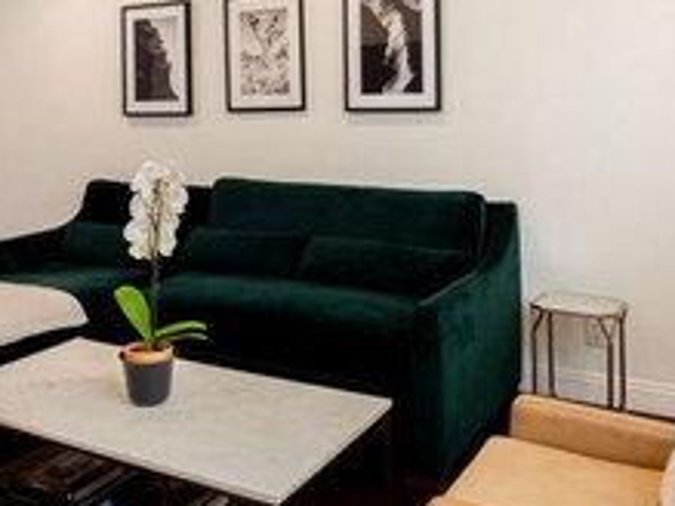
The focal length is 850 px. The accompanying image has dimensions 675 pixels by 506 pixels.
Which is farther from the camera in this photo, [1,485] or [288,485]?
[1,485]

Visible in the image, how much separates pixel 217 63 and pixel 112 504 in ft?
9.48

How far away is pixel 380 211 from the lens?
395cm

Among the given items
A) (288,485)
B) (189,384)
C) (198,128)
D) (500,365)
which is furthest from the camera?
(198,128)

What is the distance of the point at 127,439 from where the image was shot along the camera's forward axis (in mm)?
2068

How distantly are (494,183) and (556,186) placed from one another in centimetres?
27

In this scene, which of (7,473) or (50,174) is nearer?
(7,473)

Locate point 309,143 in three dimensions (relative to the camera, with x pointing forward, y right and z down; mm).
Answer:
(4410, -164, -571)

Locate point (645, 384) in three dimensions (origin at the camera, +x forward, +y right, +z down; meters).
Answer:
(3.77, 1.28, 0.55)

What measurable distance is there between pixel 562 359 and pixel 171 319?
1741mm

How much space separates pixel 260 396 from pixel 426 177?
1982 millimetres

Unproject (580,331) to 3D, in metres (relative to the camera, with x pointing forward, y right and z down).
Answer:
(3.87, 1.04, 0.34)

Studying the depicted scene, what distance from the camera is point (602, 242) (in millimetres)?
3787

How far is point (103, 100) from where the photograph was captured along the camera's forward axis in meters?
5.04

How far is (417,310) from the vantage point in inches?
114

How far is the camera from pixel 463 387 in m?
3.10

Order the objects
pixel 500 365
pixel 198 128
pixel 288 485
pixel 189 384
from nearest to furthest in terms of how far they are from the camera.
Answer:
1. pixel 288 485
2. pixel 189 384
3. pixel 500 365
4. pixel 198 128

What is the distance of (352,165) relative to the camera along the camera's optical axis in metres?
4.30

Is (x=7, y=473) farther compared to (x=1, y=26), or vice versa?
(x=1, y=26)

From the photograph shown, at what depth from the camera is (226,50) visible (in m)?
4.58

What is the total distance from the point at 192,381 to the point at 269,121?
226cm

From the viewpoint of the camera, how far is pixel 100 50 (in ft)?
16.5

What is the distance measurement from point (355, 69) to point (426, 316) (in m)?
1.73
